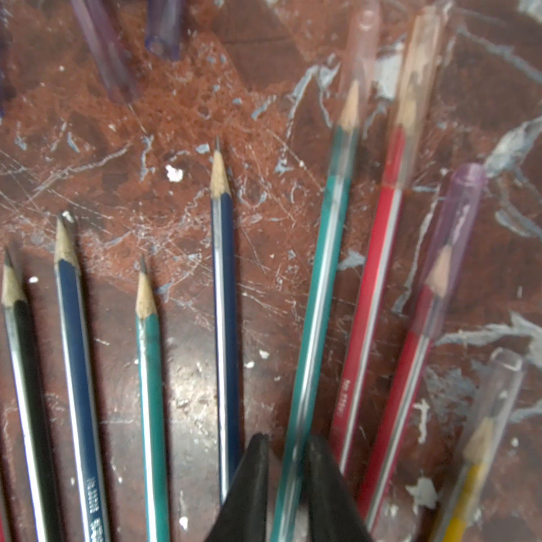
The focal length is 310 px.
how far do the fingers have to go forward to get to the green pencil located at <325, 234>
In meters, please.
0.025 meters

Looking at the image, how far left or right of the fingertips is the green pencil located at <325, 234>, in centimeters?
Right: 1.1 centimeters

